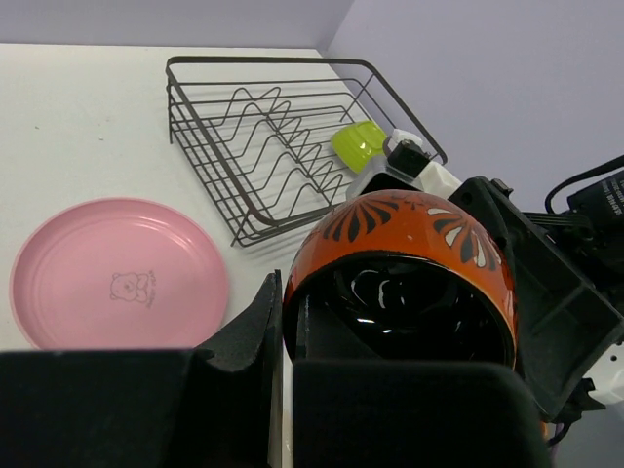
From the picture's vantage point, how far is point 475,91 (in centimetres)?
71.0

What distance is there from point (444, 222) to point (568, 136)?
66.2 cm

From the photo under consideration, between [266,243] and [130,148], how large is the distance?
0.713 feet

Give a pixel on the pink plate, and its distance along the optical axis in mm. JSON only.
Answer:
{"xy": [117, 273], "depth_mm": 406}

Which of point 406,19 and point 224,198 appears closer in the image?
point 224,198

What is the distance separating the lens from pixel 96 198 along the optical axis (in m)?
0.44

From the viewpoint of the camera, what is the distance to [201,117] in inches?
23.05

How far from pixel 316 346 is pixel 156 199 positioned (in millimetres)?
446

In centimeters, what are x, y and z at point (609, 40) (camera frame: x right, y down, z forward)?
(44.2, -29.0, 55.9)

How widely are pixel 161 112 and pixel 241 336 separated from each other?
0.55 metres

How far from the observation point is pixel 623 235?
0.757 ft

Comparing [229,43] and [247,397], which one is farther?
[229,43]

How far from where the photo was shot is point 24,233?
38.4 cm

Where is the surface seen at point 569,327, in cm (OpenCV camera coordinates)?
(12.4, 4.3, 18.0)

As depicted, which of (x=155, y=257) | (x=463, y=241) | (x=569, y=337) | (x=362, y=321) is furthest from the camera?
(x=155, y=257)

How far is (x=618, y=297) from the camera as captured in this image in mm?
272

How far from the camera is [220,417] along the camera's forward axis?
0.05m

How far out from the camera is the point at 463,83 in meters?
0.72
